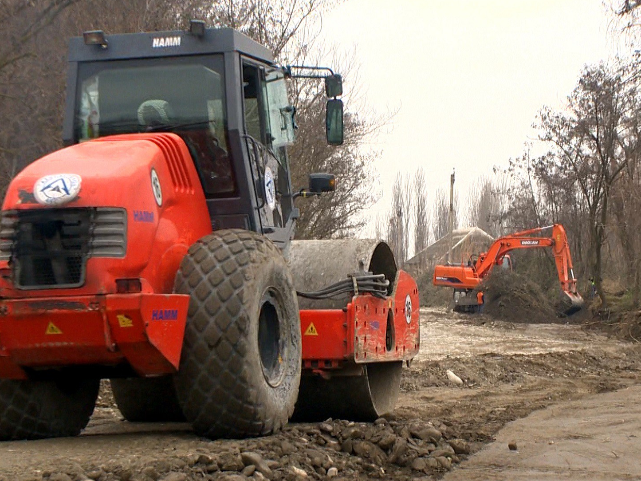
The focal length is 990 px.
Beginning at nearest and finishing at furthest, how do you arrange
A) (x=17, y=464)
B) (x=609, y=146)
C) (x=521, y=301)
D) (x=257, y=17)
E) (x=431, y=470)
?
(x=17, y=464) → (x=431, y=470) → (x=257, y=17) → (x=521, y=301) → (x=609, y=146)

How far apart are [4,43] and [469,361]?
10298 mm

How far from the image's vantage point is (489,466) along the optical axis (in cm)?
710

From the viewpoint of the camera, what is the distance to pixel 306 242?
29.3 ft

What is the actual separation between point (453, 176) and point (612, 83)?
131 feet

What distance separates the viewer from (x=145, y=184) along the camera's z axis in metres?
6.28

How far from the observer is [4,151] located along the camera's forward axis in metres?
17.4

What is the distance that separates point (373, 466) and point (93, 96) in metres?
3.52

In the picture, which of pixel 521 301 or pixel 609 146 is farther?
pixel 609 146

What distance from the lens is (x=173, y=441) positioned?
21.0 ft

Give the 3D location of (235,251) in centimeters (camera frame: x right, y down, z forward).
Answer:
(-55, 7, 645)

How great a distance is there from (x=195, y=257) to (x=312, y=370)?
73.1 inches

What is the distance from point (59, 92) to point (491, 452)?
13842 millimetres

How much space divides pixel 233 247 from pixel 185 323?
2.04 ft

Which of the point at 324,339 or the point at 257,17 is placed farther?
the point at 257,17

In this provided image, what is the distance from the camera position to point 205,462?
5.71 m

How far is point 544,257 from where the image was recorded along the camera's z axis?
123 ft

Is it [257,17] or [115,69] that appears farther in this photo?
[257,17]

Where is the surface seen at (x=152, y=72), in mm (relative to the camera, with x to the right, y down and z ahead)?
(-1279, -1277, 7588)

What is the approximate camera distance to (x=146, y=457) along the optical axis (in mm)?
5731

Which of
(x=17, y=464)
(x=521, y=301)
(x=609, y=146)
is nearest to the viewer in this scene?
(x=17, y=464)

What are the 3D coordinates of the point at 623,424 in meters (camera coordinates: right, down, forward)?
(2.81, 1.71, 9.17)

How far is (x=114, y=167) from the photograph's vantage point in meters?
6.24
